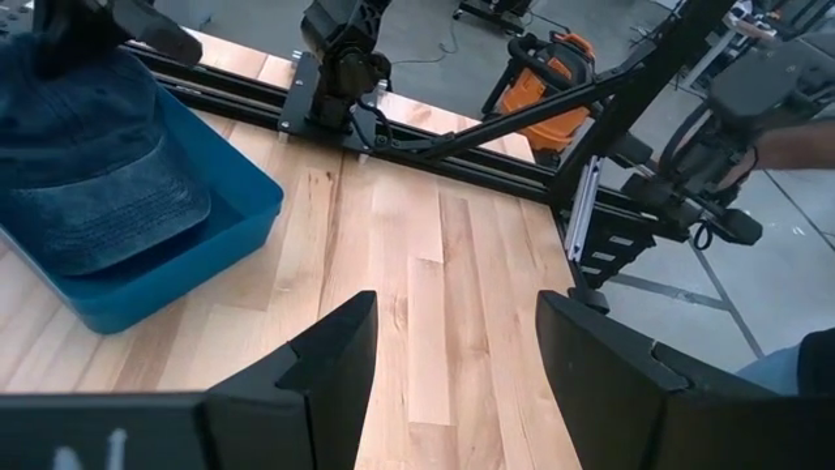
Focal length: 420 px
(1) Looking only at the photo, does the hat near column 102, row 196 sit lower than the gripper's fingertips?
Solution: no
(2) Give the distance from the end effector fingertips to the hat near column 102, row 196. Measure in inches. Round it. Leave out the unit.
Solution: 14
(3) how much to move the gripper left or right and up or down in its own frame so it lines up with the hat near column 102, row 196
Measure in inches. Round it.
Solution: left by 11, then down by 1
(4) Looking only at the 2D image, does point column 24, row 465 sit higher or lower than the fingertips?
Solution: lower
